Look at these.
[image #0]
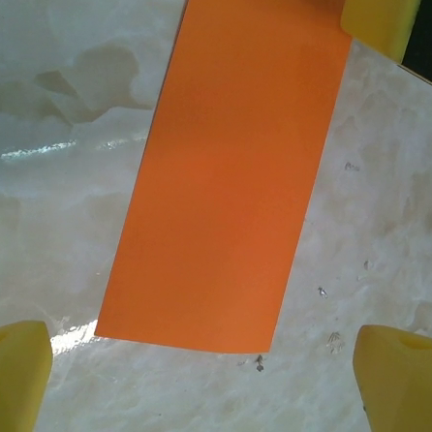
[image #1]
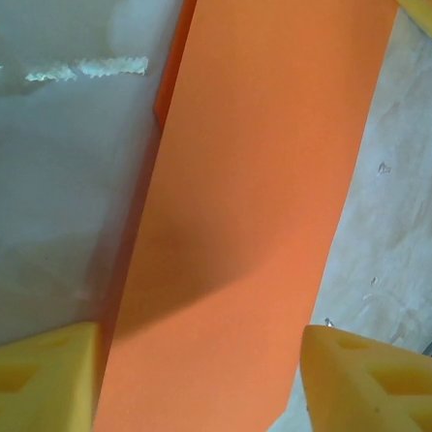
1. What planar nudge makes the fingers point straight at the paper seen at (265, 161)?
right by 0.02 m, then up by 0.03 m
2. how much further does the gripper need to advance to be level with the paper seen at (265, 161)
roughly 0.04 m
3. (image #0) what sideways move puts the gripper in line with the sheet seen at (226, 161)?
right by 0.01 m
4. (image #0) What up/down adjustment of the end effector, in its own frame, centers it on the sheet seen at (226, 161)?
up by 0.01 m
